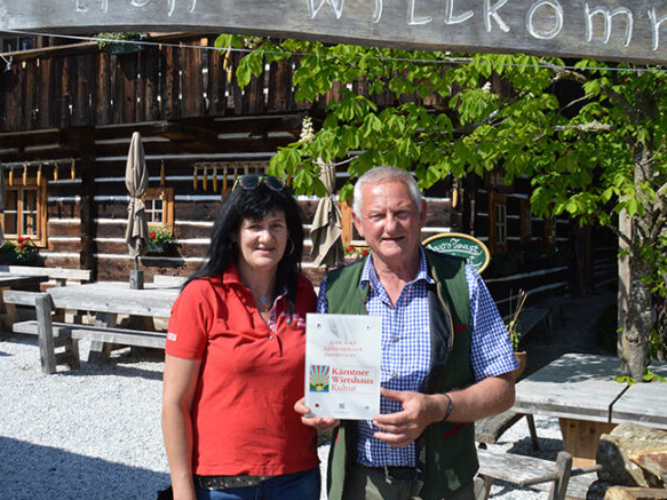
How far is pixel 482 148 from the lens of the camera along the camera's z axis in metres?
6.38

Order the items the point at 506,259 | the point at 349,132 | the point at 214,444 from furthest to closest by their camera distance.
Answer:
the point at 506,259
the point at 349,132
the point at 214,444

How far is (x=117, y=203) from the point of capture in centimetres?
1341

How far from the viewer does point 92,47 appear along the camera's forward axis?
12159 millimetres

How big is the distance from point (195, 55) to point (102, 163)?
3462mm

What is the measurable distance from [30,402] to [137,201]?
3.64 meters

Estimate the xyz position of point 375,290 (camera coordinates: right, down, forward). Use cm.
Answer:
(14, 13, 241)

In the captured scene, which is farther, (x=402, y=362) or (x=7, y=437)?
(x=7, y=437)

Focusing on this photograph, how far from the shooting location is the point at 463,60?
18.7 ft

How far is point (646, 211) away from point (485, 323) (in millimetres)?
5440

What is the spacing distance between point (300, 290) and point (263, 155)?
9.76 metres

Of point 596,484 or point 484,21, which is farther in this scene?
point 596,484

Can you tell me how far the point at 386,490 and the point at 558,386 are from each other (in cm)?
382

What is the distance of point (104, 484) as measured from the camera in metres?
5.56

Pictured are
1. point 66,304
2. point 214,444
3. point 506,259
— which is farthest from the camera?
point 506,259

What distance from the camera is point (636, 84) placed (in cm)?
630

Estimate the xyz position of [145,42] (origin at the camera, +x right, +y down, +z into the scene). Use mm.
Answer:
(-2853, -3145, 10883)

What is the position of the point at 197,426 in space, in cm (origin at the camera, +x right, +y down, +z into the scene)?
(-44, 57, 229)

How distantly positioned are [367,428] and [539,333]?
1075 centimetres

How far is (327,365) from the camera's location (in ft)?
6.93

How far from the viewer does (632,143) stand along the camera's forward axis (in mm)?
7177

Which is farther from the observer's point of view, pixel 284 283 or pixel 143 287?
pixel 143 287

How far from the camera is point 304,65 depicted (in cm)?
582
